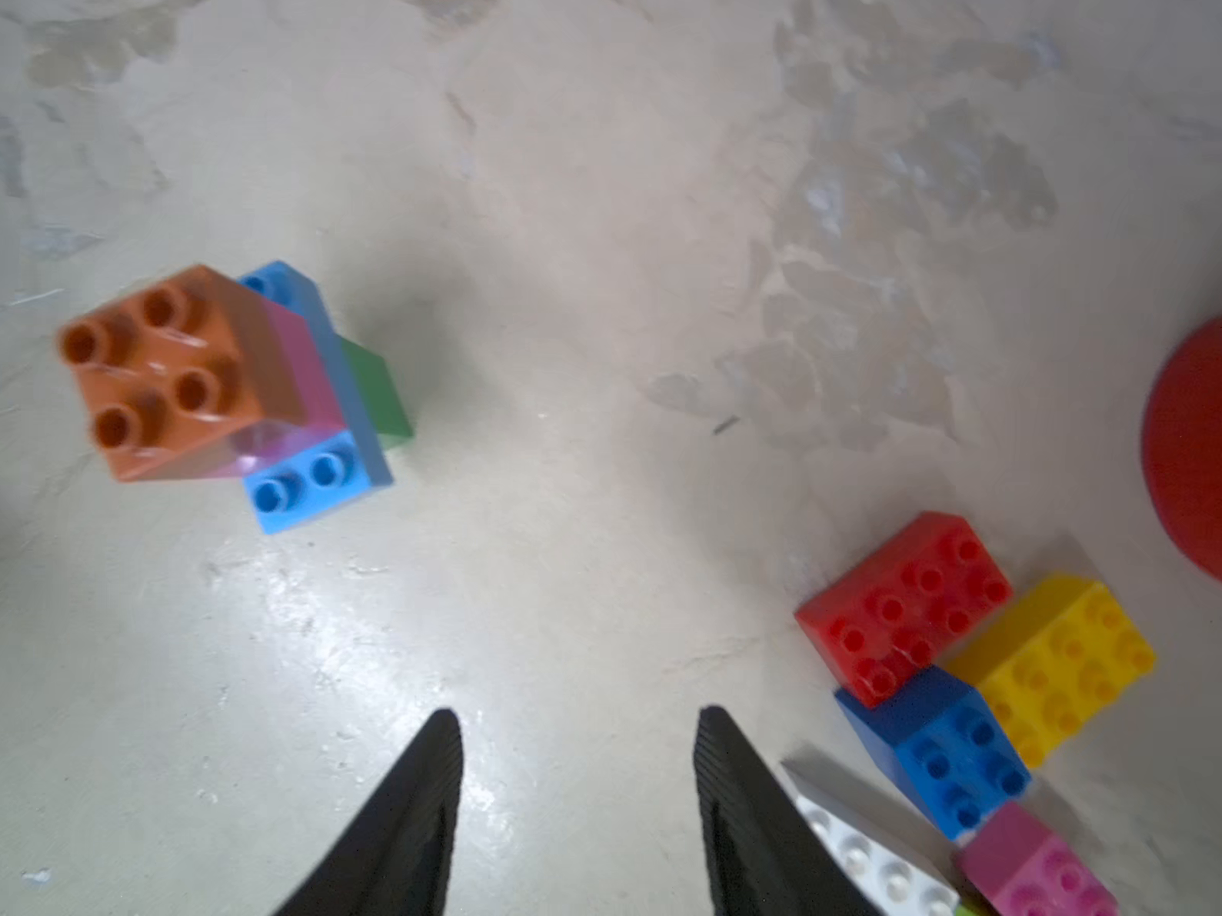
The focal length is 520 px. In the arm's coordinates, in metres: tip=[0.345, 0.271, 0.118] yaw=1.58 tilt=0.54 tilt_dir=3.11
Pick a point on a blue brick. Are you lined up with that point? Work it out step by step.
Blue brick: pixel (933, 737)
Going straight down, the gripper lands at: (574, 612)
Error right in the image ≈ 0.111 m
Error up in the image ≈ -0.027 m
Image right, in the arm's axes = (cos(yaw), sin(yaw)) = (cos(1.58), sin(1.58)) = (-0.009, 1.000)
Image up, in the arm's axes = (-sin(yaw), cos(yaw)) = (-1.000, -0.009)
Move = error right × image right + error up × image up = 0.111 × (-0.009, 1.000) + (-0.027) × (-1.000, -0.009) = (0.026, 0.111) m
Target = tip + move = (0.345, 0.271) + (0.026, 0.111) = (0.371, 0.382) m
Length of the move = √(0.026² + 0.111²) = 0.114 m
Lined up (within 0.02 m)? 0.114 ≥ 0.02, so no
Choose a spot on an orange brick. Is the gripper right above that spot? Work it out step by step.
Orange brick: pixel (174, 356)
Going straight down, the gripper lands at: (574, 612)
Error right in the image ≈ -0.081 m
Error up in the image ≈ 0.067 m
Image right, in the arm's axes = (cos(yaw), sin(yaw)) = (cos(1.58), sin(1.58)) = (-0.009, 1.000)
Image up, in the arm's axes = (-sin(yaw), cos(yaw)) = (-1.000, -0.009)
Move = error right × image right + error up × image up = -0.081 × (-0.009, 1.000) + 0.067 × (-1.000, -0.009) = (-0.066, -0.082) m
Target = tip + move = (0.345, 0.271) + (-0.066, -0.082) = (0.279, 0.189) m
Length of the move = √((-0.066)² + (-0.082)²) = 0.105 m
Lined up (within 0.02 m)? 0.105 ≥ 0.02, so no
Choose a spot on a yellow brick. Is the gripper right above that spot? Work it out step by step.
Yellow brick: pixel (1060, 651)
Going straight down, the gripper lands at: (574, 612)
Error right in the image ≈ 0.168 m
Error up in the image ≈ -0.007 m
Image right, in the arm's axes = (cos(yaw), sin(yaw)) = (cos(1.58), sin(1.58)) = (-0.009, 1.000)
Image up, in the arm's axes = (-sin(yaw), cos(yaw)) = (-1.000, -0.009)
Move = error right × image right + error up × image up = 0.168 × (-0.009, 1.000) + (-0.007) × (-1.000, -0.009) = (0.005, 0.168) m
Target = tip + move = (0.345, 0.271) + (0.005, 0.168) = (0.350, 0.439) m
Length of the move = √(0.005² + 0.168²) = 0.168 m
Lined up (within 0.02 m)? 0.168 ≥ 0.02, so no
